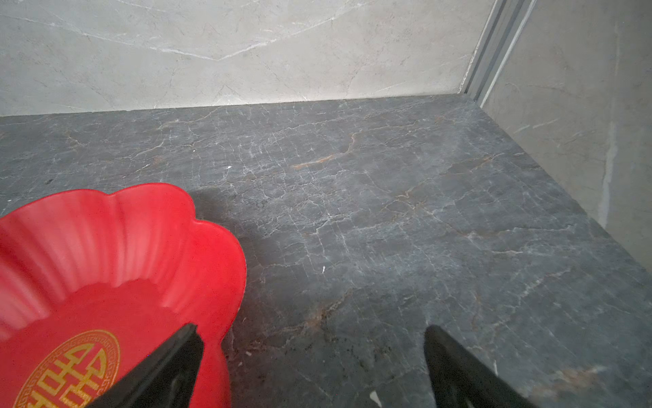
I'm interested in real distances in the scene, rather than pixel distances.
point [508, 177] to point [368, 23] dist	291 mm
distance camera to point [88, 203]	194 mm
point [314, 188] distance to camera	260 mm
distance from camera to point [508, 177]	258 mm
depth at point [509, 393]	62 mm
